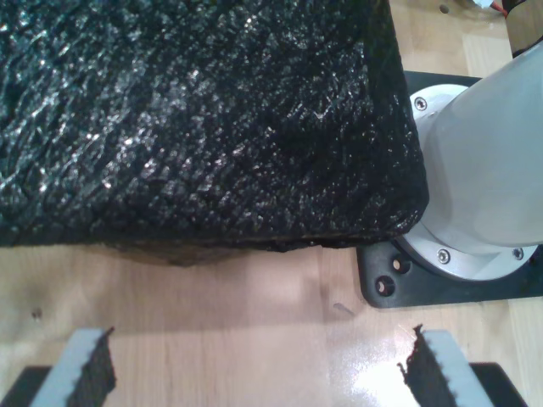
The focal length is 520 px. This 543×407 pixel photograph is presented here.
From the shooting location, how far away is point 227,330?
0.859 ft

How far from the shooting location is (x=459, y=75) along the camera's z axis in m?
0.351

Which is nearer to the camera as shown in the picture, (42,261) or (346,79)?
(346,79)

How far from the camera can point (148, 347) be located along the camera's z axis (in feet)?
0.812

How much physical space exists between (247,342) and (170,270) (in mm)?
53

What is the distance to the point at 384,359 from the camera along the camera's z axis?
287 mm

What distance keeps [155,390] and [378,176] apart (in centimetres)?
14.4

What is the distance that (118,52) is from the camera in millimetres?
175

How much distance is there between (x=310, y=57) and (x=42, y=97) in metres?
0.097

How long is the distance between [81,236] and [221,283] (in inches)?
4.35

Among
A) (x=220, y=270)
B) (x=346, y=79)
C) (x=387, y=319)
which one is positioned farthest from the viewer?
(x=387, y=319)

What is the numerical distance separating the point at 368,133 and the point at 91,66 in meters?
0.104

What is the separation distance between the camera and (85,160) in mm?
164

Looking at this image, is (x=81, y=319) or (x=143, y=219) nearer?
(x=143, y=219)

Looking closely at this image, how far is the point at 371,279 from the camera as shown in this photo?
0.950 feet

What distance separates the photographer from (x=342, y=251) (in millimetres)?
293

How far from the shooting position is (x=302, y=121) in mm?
192

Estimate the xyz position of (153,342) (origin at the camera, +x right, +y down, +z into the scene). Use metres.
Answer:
(-0.057, 0.064, 0.249)

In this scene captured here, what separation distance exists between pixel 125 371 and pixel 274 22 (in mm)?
168

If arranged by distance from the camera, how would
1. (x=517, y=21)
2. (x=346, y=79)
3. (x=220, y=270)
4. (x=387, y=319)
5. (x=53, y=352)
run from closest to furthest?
(x=346, y=79), (x=53, y=352), (x=220, y=270), (x=387, y=319), (x=517, y=21)

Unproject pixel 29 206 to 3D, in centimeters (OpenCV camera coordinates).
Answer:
(-7.4, 0.0, 15.8)

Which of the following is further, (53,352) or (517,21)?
(517,21)

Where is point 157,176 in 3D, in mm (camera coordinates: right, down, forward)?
(-38, -10, 171)
